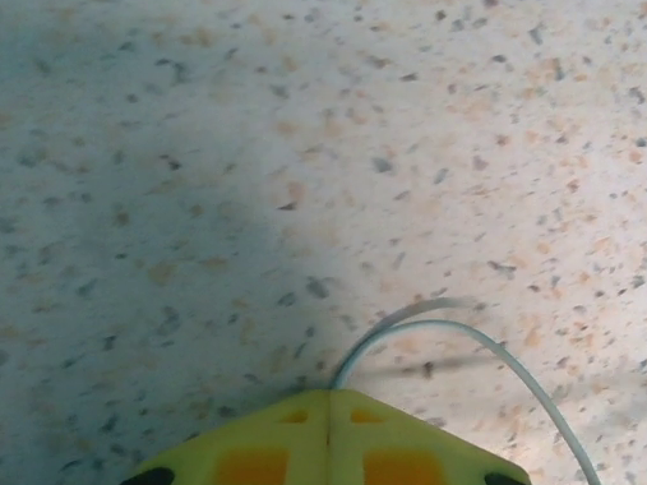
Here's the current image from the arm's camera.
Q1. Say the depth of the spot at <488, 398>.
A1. The camera is 10.5 cm from the spot at <488, 398>.

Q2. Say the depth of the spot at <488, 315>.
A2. The camera is 10.4 cm from the spot at <488, 315>.

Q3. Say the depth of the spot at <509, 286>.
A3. The camera is 10.5 cm from the spot at <509, 286>.

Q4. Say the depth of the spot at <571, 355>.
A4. The camera is 11.1 cm from the spot at <571, 355>.

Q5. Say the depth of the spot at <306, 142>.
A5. The camera is 9.0 cm from the spot at <306, 142>.

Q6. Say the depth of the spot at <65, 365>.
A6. The camera is 8.2 cm from the spot at <65, 365>.

